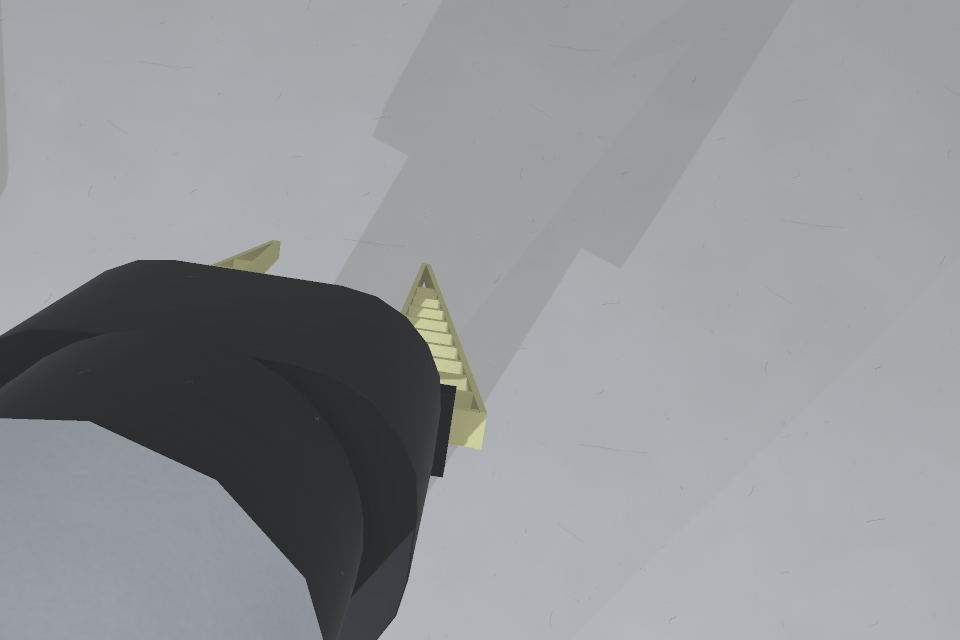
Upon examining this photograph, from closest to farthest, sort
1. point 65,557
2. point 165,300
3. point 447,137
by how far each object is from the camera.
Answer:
point 65,557 → point 165,300 → point 447,137

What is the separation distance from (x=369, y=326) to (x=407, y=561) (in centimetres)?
4.4

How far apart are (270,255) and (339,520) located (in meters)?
0.190

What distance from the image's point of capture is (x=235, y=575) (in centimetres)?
11.0

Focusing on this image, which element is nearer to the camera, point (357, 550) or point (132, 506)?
point (132, 506)

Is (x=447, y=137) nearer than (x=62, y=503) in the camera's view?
No

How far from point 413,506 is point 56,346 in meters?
0.062

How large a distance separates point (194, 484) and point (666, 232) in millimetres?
451

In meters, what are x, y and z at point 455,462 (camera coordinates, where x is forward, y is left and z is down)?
(0.500, 0.012, 0.069)

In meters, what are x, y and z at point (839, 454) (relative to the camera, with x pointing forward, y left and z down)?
(0.501, -0.174, 0.065)

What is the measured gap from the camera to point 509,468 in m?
0.499

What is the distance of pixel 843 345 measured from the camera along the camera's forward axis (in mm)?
520

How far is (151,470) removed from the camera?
114mm

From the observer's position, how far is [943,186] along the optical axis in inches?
21.74

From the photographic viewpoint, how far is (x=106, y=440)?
0.379 feet

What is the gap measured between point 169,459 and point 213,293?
0.248ft

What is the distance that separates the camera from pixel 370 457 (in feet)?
0.544

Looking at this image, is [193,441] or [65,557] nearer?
[65,557]

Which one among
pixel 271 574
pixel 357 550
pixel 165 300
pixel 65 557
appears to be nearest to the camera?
pixel 65 557

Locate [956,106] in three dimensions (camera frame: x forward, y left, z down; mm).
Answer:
(570, -263, -118)

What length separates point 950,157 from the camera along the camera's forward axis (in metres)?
0.558

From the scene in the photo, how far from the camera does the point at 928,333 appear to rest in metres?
0.523

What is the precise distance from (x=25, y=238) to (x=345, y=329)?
1.386 feet
